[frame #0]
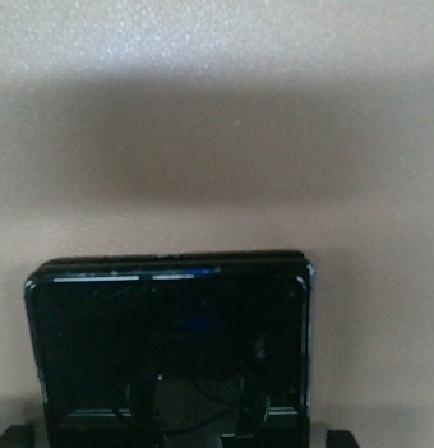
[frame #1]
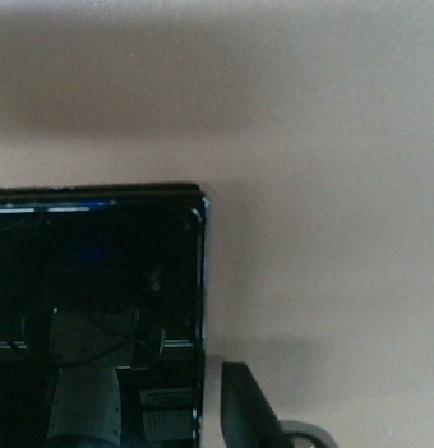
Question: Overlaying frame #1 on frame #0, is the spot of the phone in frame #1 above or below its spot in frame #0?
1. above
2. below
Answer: 1

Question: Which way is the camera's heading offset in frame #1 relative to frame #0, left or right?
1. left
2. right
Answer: 2

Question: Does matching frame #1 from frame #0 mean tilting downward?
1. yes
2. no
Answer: 1

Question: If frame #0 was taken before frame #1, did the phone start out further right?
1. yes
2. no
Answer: 1

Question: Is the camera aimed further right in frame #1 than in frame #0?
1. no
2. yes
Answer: 2

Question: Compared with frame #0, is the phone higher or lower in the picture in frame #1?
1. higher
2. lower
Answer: 1

